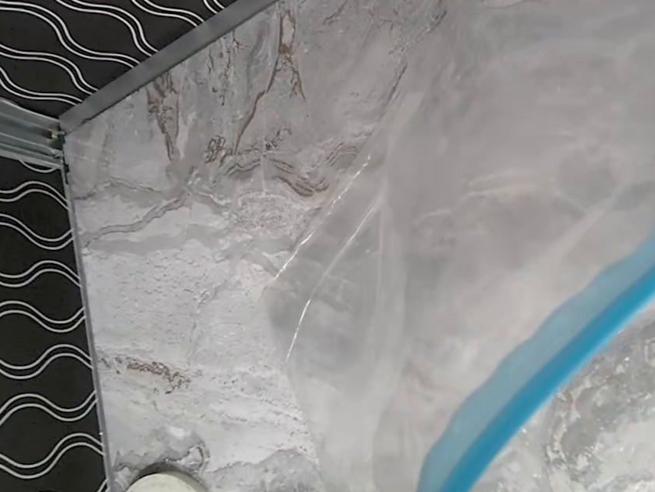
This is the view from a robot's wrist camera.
> The surface at (567, 65) to the surface at (340, 94), how far? I need it in centimeters.
roughly 16.5 cm
> what depth is the surface at (203, 479) at
I need it in centimeters.
roughly 43.2 cm
> i need the depth for the surface at (340, 94)
I need it in centimeters.
roughly 40.4 cm
